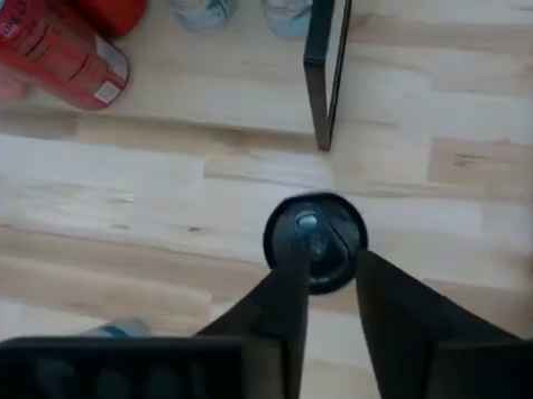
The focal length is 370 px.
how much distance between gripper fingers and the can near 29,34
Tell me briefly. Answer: The gap between the jaw tips and the can near 29,34 is about 253 millimeters.
